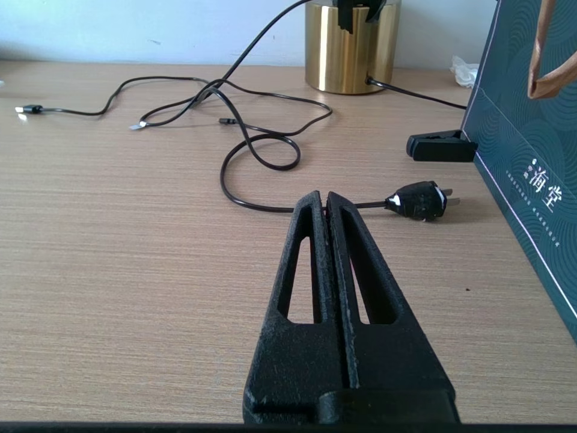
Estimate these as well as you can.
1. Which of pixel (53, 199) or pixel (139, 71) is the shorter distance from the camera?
Pixel (53, 199).
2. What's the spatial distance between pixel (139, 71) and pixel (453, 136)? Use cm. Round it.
About 45 cm.
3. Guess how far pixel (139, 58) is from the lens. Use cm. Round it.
About 60 cm.
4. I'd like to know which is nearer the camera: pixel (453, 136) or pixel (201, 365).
Pixel (201, 365).
